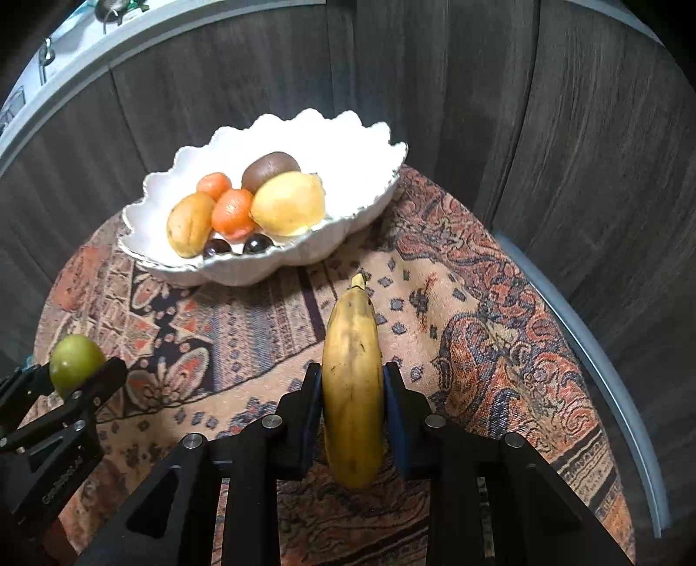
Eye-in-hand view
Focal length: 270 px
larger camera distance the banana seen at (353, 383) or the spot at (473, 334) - the spot at (473, 334)
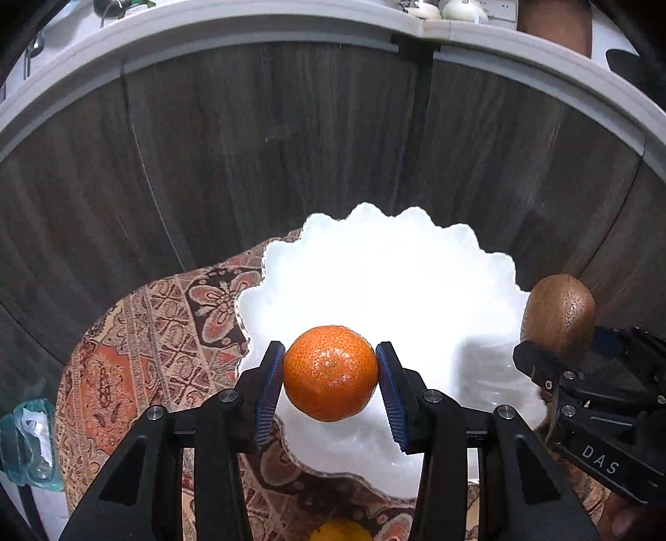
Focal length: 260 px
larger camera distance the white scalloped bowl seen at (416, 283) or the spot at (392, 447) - the white scalloped bowl seen at (416, 283)
